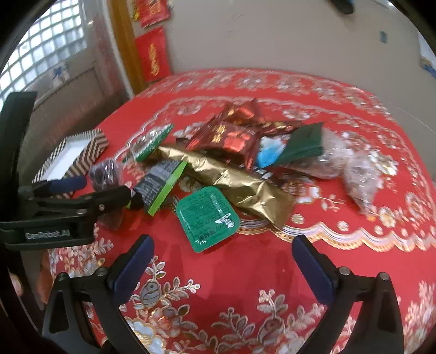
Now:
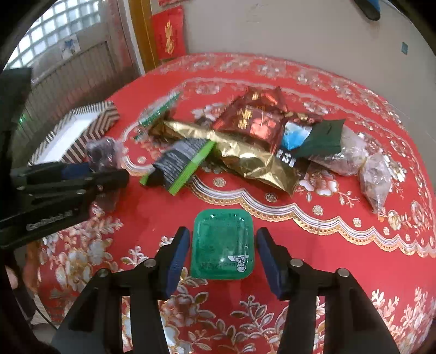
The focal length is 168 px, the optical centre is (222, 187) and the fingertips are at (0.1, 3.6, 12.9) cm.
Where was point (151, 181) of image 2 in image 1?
[133, 204]
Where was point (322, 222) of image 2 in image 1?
[303, 230]
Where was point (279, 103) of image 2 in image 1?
[255, 115]
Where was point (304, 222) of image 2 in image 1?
[283, 232]
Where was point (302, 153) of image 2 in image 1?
[279, 163]
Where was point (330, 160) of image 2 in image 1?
[308, 165]
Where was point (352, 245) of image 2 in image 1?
[338, 250]
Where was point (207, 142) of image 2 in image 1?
[180, 163]
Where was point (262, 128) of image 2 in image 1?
[235, 140]
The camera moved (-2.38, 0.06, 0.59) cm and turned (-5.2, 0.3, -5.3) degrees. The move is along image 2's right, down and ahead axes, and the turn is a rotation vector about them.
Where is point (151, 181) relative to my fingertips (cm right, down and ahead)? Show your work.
Match in image 1: (133, 204)
Lens distortion: too large to triangulate
Depth by eye: about 15.6 cm
Right of the camera: about -7.0 cm
Down from the camera: about -0.6 cm
Offset = (right, down, depth) - fingertips = (-7.0, -0.6, 15.6) - (0.1, 3.6, 12.9) = (-7.1, -4.2, 2.7) cm
If I closed now, would that point be between the fingertips? no
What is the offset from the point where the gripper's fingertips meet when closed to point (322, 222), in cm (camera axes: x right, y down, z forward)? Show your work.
Match in image 1: (303, 230)
Lens distortion: too large to triangulate
Depth by eye: about 13.2 cm
Right of the camera: about 9.2 cm
Down from the camera: about 3.2 cm
Offset = (right, down, depth) - fingertips = (9.2, 3.2, 13.2) - (0.1, 3.6, 12.9) = (9.1, -0.4, 0.3) cm
If I closed now, would that point be between the fingertips? no
